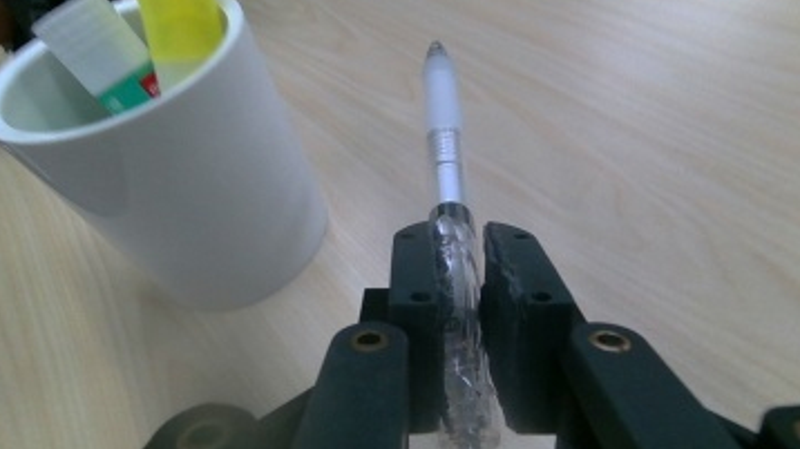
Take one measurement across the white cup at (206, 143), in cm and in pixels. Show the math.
True size ≈ 7.5 cm
Edge pixels: (69, 204), (284, 110)
Size in the image = √((284 - 69)² + (204 - 110)²) = 235 px
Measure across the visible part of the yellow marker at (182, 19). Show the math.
True size ≈ 2.4 cm
Edge pixels: (146, 29), (218, 11)
Size in the image = √((218 - 146)² + (29 - 11)²) = 74 px
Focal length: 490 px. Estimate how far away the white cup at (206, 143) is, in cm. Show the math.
Depth = focal length × true size / size in the image = 490 × 7.5 / 235 = 15.6 cm
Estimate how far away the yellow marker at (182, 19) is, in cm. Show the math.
Depth = focal length × true size / size in the image = 490 × 2.4 / 74 = 15.9 cm
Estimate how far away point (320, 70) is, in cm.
30.8
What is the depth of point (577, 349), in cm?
6.9
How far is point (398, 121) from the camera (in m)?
0.261
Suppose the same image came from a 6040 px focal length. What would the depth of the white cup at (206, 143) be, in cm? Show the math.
Depth = focal length × true size / size in the image = 6040 × 7.5 / 235 = 192.8 cm
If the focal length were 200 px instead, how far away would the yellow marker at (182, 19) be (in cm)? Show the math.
Depth = focal length × true size / size in the image = 200 × 2.4 / 74 = 6.5 cm
